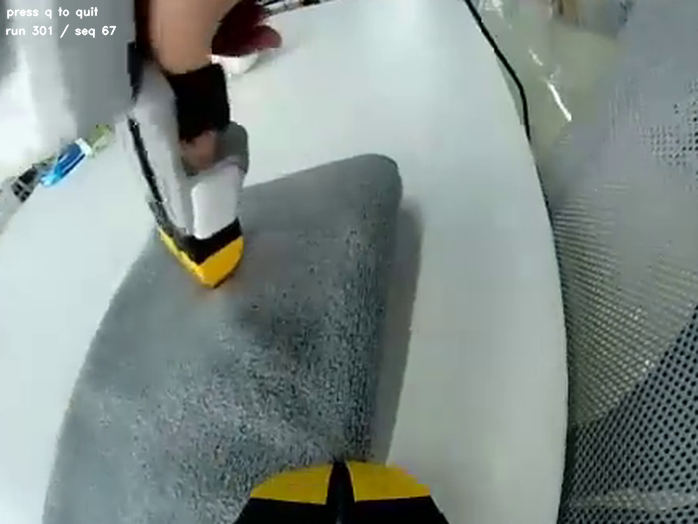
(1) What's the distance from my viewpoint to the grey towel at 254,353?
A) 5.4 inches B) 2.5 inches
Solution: A) 5.4 inches
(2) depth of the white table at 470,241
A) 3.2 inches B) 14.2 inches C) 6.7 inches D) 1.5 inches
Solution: C) 6.7 inches
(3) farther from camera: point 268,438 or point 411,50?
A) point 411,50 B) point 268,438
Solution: A) point 411,50
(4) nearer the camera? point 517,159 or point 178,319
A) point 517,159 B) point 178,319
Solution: B) point 178,319
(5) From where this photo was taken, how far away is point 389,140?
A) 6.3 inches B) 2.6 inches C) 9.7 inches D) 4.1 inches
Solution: C) 9.7 inches
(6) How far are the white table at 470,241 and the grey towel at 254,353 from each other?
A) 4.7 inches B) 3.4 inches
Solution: A) 4.7 inches
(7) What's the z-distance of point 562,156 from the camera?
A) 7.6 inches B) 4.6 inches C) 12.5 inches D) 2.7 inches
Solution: A) 7.6 inches
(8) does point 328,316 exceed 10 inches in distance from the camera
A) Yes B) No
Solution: B) No
